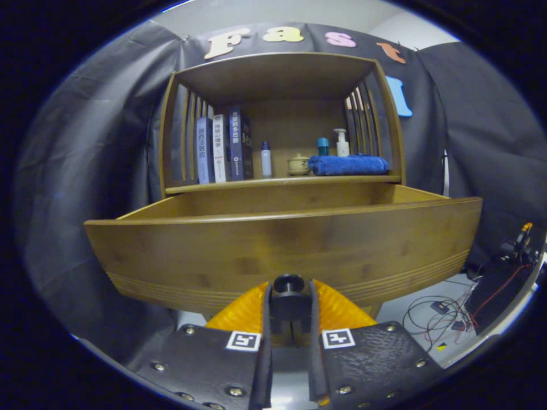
[request] For this image, determine the depth of the spot at (x=192, y=162).
(1) 521 mm
(2) 311 mm
(3) 185 mm
(4) 110 mm
[reply] (1)
[request] For this image, determine the depth of the spot at (x=345, y=139).
(1) 642 mm
(2) 1080 mm
[reply] (1)
[request] For this image, determine the depth of the counter located at (x=286, y=181).
(1) 372 mm
(2) 735 mm
[reply] (1)
[request] For this image, determine the depth of the spot at (x=221, y=265).
(1) 334 mm
(2) 645 mm
(3) 172 mm
(4) 1248 mm
[reply] (3)
[request] For this image, determine the depth of the spot at (x=133, y=251).
(1) 175 mm
(2) 323 mm
[reply] (1)
[request] For this image, determine the depth of the spot at (x=179, y=122).
(1) 381 mm
(2) 722 mm
(3) 201 mm
[reply] (2)
